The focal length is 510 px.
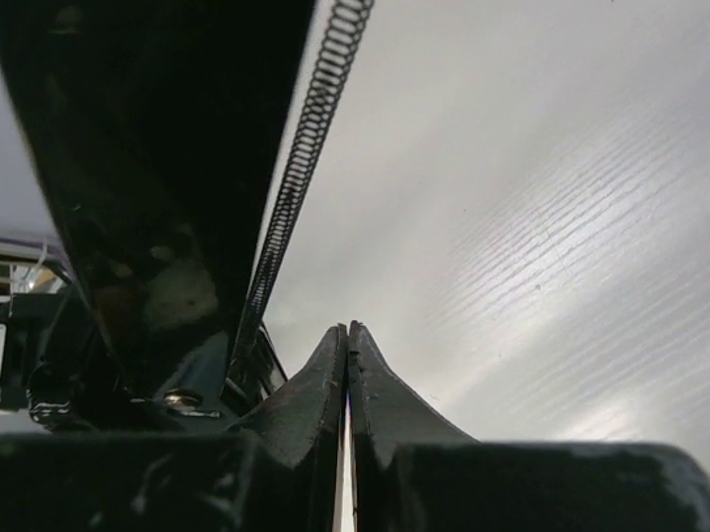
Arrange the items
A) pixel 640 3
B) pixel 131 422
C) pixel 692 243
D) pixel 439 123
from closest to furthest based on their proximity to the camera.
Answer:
pixel 692 243
pixel 640 3
pixel 439 123
pixel 131 422

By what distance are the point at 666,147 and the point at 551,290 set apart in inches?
2.98

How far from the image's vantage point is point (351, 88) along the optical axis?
0.349 m

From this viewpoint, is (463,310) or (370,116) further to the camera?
(370,116)

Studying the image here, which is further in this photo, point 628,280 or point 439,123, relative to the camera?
point 439,123

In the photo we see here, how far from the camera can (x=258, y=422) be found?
78 mm

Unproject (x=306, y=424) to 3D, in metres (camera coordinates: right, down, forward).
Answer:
(-0.007, 0.024, 0.078)

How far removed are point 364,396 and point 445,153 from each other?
0.718 ft

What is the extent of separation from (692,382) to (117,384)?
30.2 centimetres

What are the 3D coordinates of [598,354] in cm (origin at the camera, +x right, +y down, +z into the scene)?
(10.3, 3.8, 21.5)

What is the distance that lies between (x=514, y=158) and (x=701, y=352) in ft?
0.391

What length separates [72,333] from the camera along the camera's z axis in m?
0.303

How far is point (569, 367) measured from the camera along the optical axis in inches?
8.75

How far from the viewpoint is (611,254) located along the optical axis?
0.216 metres

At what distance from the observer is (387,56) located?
32.8 centimetres

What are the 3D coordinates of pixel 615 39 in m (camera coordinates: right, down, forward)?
(0.117, -0.101, 0.226)

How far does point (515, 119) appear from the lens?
257 mm

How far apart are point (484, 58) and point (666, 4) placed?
0.287ft

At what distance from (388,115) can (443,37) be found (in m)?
0.055

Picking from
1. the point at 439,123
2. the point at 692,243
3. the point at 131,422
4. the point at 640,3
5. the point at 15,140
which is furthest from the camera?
the point at 15,140

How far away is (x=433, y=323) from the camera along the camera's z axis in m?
0.277

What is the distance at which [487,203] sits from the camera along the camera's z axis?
0.860 feet

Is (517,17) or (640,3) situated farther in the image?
(517,17)
